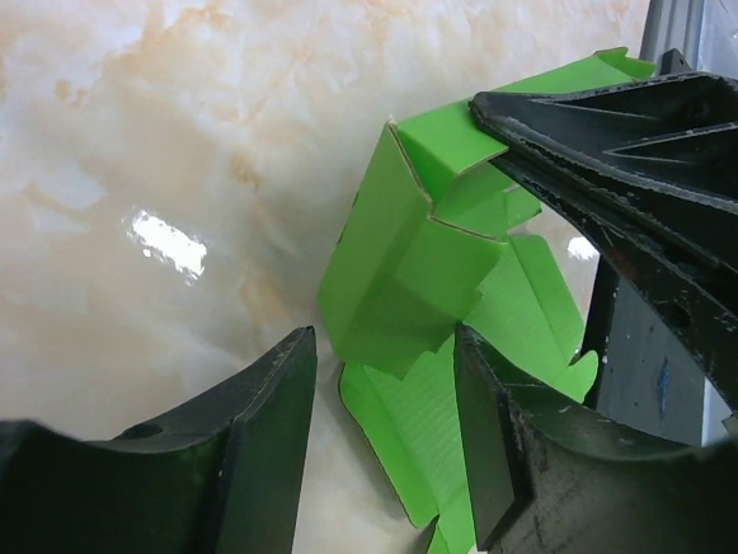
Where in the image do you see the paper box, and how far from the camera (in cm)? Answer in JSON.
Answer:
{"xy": [405, 261], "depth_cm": 12.7}

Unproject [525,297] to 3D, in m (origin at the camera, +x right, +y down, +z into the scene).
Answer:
(0.078, 0.010, 0.247)

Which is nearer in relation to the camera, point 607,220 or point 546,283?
point 607,220

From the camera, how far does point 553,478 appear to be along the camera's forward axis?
0.06 meters

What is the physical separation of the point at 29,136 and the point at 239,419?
0.12 metres

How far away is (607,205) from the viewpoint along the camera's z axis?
0.13 meters

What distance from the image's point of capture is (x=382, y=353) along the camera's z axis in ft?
0.52

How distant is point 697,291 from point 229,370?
0.463 ft

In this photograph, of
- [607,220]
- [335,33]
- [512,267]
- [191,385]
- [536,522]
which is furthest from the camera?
[512,267]

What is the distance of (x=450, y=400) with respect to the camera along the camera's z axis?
209 millimetres

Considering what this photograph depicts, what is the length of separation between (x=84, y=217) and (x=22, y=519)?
0.436 feet

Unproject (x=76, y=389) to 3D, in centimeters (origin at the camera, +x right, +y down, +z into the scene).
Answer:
(-8.2, 3.1, 14.0)

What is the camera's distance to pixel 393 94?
23.4 cm

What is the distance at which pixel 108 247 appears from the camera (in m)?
0.15

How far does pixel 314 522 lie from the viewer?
6.77 inches

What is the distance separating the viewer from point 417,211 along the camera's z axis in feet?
0.39

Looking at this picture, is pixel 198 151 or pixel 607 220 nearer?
pixel 607 220

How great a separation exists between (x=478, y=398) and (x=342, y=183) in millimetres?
124
